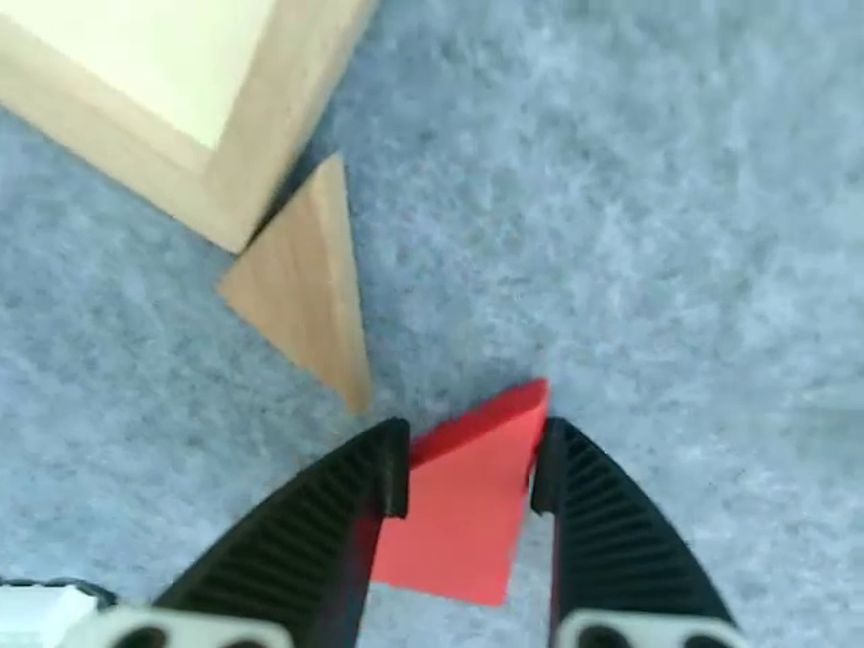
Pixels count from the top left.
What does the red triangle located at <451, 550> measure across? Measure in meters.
0.022 m
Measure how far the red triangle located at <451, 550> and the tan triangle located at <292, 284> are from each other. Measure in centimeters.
6.8 cm
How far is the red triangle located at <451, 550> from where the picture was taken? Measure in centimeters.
13.1 cm
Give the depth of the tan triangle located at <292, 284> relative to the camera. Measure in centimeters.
10.0 cm
